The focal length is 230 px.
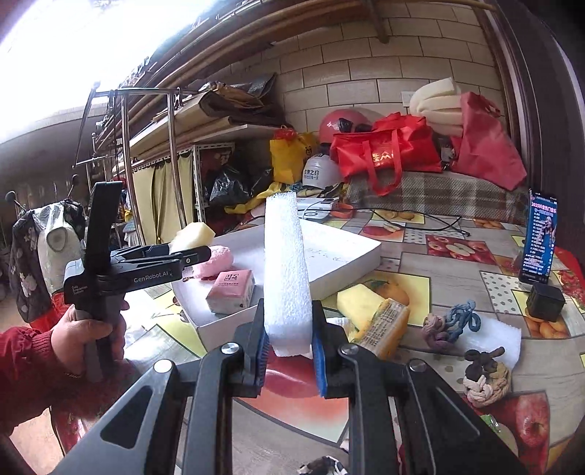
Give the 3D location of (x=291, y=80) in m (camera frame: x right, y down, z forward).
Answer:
(0.009, -0.975, 1.052)

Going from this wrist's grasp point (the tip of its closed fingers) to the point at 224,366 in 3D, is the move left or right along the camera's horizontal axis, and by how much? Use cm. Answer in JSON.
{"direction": "left", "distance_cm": 2.3}

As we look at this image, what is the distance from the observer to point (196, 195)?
1.10 m

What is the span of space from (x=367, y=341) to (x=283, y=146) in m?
0.95

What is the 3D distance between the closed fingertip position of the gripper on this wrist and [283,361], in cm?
10.7

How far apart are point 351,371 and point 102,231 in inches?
8.07

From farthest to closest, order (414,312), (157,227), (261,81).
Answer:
1. (157,227)
2. (261,81)
3. (414,312)

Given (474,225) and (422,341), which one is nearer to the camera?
(422,341)

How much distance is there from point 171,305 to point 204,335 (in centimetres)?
13.7

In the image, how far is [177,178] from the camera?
87.6cm

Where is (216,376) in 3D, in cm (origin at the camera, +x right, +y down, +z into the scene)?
(-2.3, 4.1, 6.0)

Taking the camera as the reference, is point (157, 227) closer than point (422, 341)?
No

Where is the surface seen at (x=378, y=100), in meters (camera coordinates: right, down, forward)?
(0.442, -0.731, 0.883)

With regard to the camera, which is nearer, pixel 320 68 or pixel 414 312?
pixel 414 312

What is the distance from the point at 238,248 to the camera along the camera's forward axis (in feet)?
1.54

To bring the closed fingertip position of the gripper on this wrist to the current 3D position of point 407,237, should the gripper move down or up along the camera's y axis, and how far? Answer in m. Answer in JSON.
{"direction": "up", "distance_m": 0.059}

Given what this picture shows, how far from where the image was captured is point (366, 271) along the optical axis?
1.109ft

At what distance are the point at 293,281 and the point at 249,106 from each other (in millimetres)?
1153

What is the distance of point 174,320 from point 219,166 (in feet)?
3.63

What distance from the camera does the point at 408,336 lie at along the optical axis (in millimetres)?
209

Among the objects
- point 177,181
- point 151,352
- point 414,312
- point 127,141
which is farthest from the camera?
point 177,181

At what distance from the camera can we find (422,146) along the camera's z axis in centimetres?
61.6

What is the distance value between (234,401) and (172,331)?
136 millimetres

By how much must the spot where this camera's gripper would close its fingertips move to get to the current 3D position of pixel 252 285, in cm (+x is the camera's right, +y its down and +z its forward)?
(-5.5, 1.7, 18.7)

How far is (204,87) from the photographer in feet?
2.66

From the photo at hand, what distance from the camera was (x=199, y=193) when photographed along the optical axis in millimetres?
1097

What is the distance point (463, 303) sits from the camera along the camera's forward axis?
23.6 centimetres
